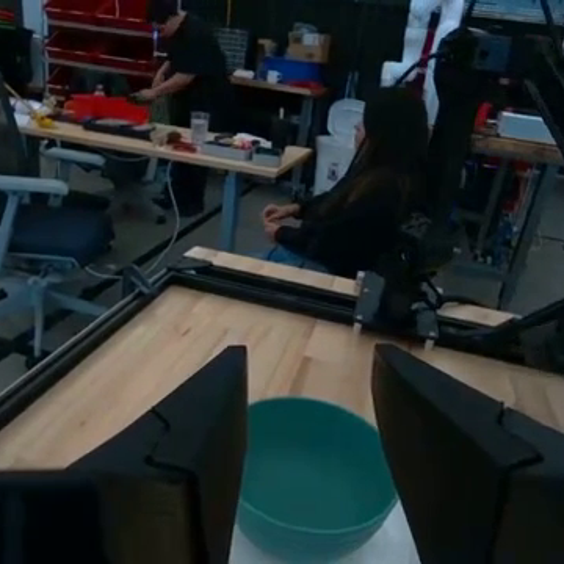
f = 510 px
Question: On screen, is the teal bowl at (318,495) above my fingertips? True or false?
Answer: false

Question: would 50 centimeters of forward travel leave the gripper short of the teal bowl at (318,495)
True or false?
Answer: false

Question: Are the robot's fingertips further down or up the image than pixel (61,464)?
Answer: up

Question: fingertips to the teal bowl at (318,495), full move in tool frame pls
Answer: 1.3 inches right, 10.7 inches down and 10.3 inches forward

